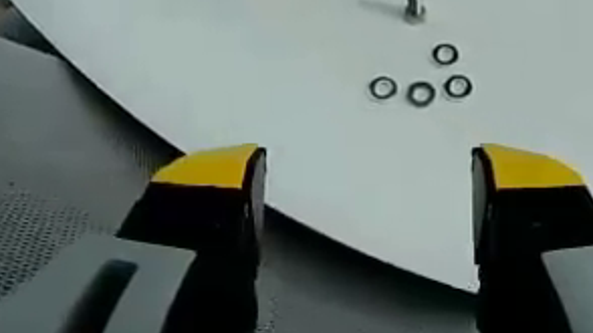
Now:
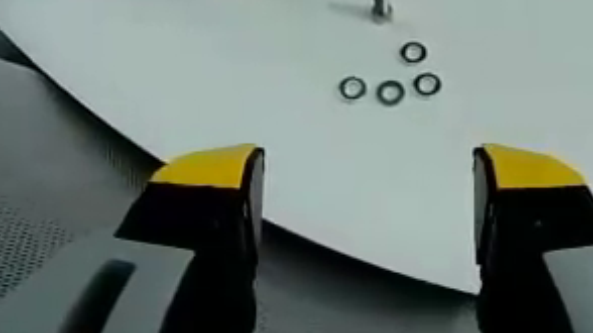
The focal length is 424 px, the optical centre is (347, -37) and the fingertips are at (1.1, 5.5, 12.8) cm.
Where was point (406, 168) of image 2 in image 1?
[431, 170]
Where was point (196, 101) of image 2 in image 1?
[223, 95]
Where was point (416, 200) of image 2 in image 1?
[438, 202]
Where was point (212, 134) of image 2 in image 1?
[237, 128]
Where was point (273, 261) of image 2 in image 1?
[287, 259]
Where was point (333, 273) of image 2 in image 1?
[348, 272]
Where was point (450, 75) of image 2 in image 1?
[481, 78]
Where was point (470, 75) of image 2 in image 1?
[500, 78]
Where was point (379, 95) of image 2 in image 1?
[410, 96]
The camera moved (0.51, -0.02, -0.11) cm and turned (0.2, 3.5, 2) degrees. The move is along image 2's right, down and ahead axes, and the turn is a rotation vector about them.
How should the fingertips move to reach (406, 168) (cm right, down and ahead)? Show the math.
In image 1: (431, 170)
Lens distortion: too large to triangulate
Estimated depth ≈ 24.0 cm
Right of the camera ≈ 3.7 cm
Down from the camera ≈ 12.8 cm
From the fingertips = (right, down, depth) − fingertips = (3.7, 12.8, 24.0) − (1.1, 5.5, 12.8) = (2.6, 7.3, 11.2) cm
Would the fingertips close on that exact spot? no
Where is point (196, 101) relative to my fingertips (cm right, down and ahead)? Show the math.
In image 1: (223, 95)
Lens distortion: too large to triangulate
Estimated depth ≈ 29.4 cm
Right of the camera ≈ -11.4 cm
Down from the camera ≈ 10.5 cm
From the fingertips = (right, down, depth) − fingertips = (-11.4, 10.5, 29.4) − (1.1, 5.5, 12.8) = (-12.5, 5.0, 16.6) cm
Would the fingertips close on that exact spot? no
